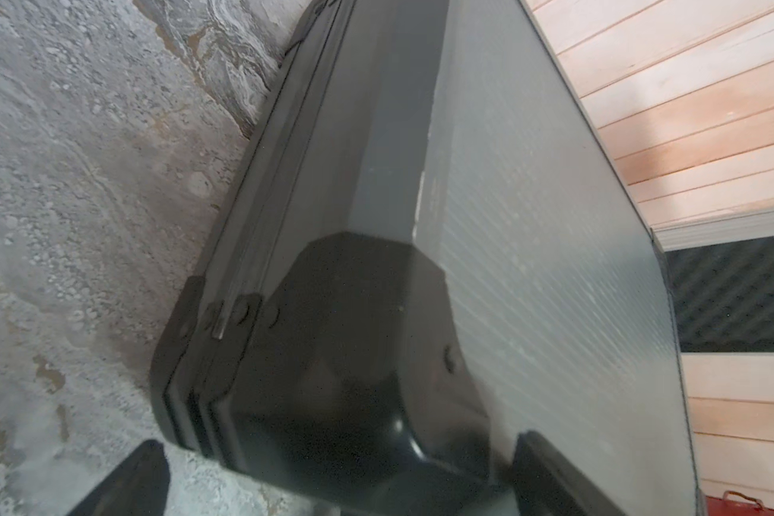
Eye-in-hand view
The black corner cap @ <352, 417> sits 3.0 cm from the gripper's fingertips.
